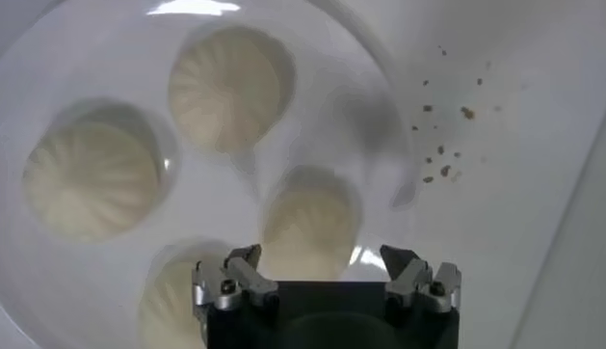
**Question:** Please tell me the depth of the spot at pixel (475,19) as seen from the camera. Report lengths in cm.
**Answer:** 26.3 cm

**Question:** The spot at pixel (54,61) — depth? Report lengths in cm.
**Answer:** 20.5 cm

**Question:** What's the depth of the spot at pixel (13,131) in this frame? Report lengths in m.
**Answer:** 0.212 m

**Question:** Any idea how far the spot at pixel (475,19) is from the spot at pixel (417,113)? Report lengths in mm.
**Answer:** 91 mm

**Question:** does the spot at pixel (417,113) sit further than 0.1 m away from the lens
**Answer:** yes

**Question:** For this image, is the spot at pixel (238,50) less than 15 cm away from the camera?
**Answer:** no

